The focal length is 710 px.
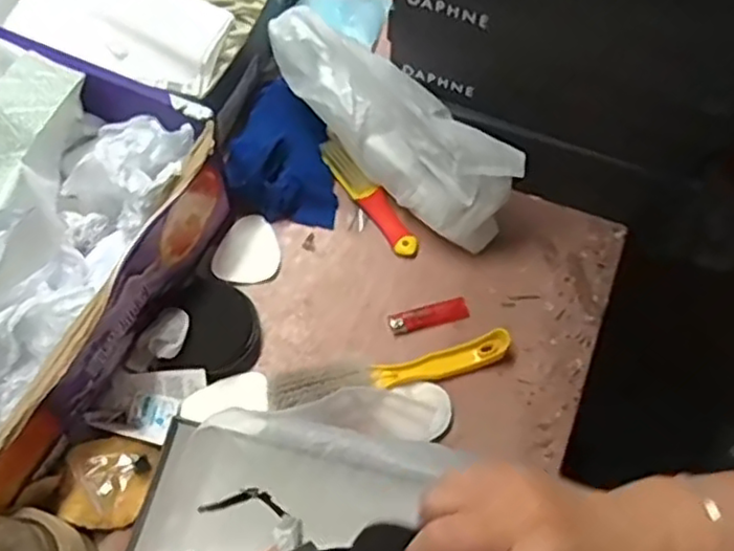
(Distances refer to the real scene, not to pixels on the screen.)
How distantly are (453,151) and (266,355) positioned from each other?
0.868 feet

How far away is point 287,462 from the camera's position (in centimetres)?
56.8

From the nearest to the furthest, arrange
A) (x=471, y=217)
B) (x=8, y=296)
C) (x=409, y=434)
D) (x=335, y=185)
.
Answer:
(x=8, y=296), (x=409, y=434), (x=471, y=217), (x=335, y=185)

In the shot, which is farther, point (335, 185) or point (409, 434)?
point (335, 185)

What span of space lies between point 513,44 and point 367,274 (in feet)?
0.850

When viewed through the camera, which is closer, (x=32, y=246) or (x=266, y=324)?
(x=32, y=246)

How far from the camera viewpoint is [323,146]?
0.782 m

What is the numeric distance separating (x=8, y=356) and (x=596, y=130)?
21.79 inches

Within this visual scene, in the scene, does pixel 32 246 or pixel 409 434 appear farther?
pixel 409 434

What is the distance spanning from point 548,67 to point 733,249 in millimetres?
615

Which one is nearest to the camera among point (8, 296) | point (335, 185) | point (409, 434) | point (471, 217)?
point (8, 296)

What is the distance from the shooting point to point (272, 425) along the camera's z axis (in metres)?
0.567

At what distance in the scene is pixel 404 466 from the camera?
0.553 m

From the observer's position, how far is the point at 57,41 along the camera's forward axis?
2.724 ft

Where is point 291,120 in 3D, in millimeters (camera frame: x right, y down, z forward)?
(-85, -168, 781)

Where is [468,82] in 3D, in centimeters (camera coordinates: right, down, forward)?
(9.3, -18.1, 68.8)

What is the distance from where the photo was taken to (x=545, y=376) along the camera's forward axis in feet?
2.257

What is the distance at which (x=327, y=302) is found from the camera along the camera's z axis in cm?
72.4

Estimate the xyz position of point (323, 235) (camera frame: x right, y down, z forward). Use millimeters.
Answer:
(-49, -42, 755)

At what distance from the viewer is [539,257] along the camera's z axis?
74.4cm

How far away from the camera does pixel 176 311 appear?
0.662 meters

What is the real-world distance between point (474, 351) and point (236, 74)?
39.7cm

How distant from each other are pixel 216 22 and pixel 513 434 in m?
0.560
